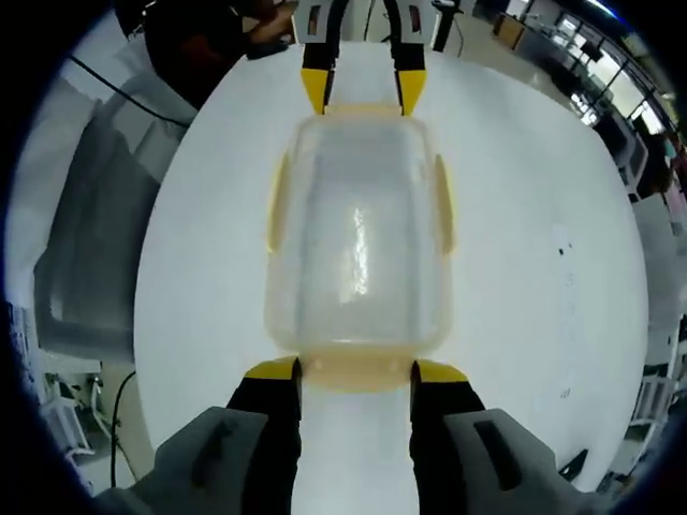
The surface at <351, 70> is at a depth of 0.29 m.
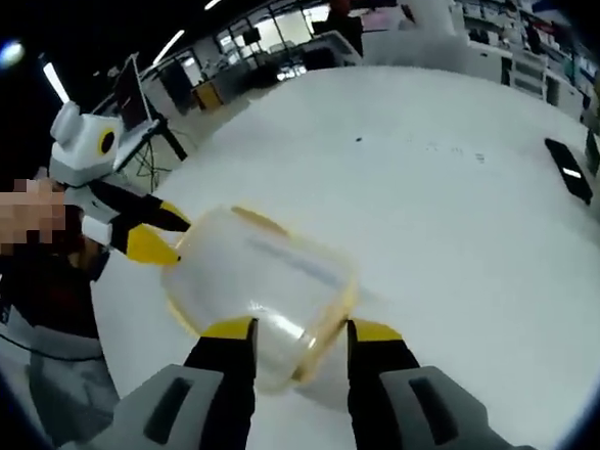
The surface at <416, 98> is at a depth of 0.40 m.
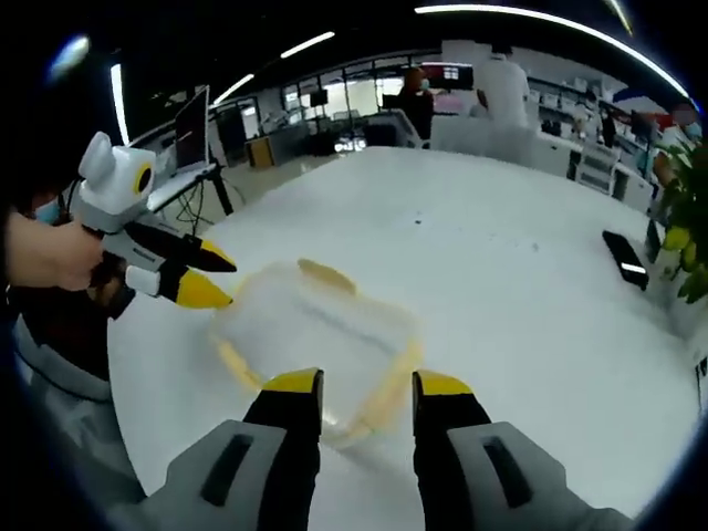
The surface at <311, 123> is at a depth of 4.47 m.
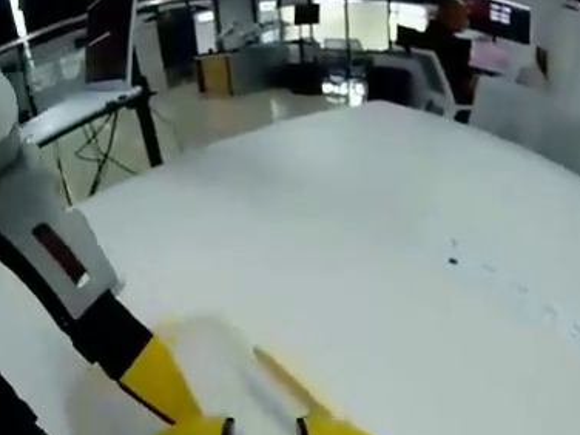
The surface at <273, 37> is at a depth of 4.93 m.
